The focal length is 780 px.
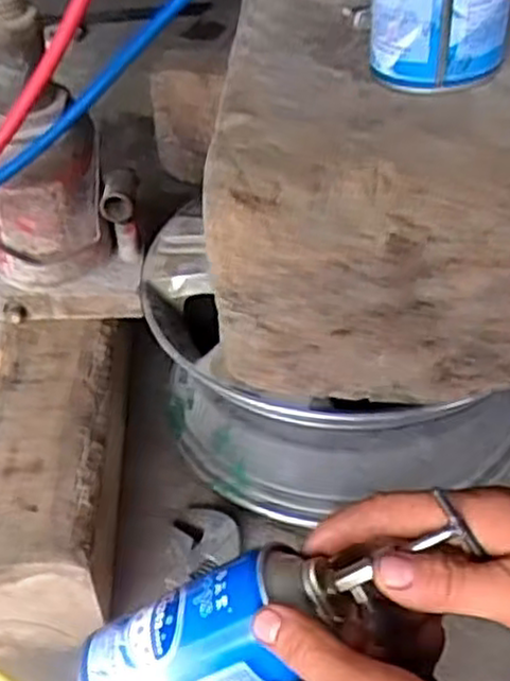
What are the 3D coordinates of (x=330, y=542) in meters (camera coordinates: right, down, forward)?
(0.036, 0.099, 0.373)

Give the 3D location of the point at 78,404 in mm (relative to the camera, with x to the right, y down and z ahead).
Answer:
(-185, 68, 810)

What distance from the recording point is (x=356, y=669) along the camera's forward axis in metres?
0.293

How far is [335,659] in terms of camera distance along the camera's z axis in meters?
0.300

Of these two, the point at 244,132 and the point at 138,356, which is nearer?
the point at 244,132

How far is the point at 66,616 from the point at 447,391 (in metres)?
0.470

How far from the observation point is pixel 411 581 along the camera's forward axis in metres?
0.329

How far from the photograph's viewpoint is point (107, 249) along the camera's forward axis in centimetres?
88.4

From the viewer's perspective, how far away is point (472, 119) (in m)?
0.378

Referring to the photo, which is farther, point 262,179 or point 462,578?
point 262,179

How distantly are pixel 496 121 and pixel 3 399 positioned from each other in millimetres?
600

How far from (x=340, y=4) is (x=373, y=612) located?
36.1cm

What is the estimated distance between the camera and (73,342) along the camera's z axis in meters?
0.871

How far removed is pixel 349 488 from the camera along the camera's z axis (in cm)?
82.3

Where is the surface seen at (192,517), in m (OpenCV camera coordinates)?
(-0.070, 0.198, 0.854)

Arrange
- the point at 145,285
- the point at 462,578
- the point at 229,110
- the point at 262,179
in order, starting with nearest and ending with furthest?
the point at 462,578
the point at 262,179
the point at 229,110
the point at 145,285

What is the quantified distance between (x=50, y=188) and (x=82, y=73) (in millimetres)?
996

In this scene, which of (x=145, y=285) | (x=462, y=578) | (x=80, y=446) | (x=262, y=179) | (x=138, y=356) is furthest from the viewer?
(x=138, y=356)

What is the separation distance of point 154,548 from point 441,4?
62.5cm

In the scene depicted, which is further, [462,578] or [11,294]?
[11,294]

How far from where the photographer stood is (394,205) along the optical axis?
0.341 metres

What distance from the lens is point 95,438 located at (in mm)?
787

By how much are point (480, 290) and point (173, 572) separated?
1.775 feet
